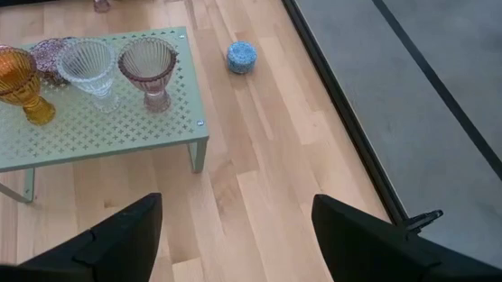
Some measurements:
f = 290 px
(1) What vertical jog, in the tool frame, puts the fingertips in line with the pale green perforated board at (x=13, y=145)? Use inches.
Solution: 2.5 inches down
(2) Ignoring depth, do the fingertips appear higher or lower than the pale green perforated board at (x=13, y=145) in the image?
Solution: lower
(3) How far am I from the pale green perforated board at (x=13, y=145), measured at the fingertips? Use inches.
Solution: 15.6 inches
